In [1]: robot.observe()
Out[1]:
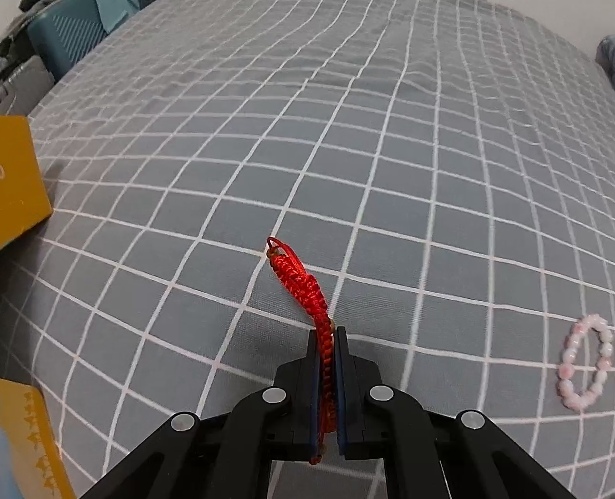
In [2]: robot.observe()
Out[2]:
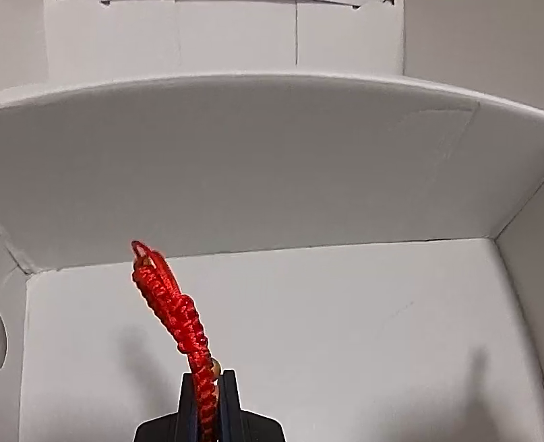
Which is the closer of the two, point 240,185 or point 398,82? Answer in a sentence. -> Point 398,82 is closest.
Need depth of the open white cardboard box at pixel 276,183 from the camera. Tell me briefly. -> Roughly 20.1 cm.
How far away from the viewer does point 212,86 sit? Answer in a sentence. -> The camera is 14.9 cm from point 212,86.
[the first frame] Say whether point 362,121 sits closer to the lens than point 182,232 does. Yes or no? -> no
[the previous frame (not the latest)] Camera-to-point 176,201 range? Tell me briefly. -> Maybe 20.7 cm.
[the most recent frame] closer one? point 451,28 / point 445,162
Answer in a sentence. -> Point 445,162 is closest.
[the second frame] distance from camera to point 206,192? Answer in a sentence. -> It's 19.5 cm away.
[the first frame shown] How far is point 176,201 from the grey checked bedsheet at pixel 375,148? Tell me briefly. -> Approximately 16.6 cm.
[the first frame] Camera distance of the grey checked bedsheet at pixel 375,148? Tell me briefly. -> Looks like 23.3 cm.
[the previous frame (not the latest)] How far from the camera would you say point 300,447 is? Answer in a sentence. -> It's about 5.8 cm away.
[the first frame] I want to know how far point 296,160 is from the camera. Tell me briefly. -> 22.5 cm from the camera.
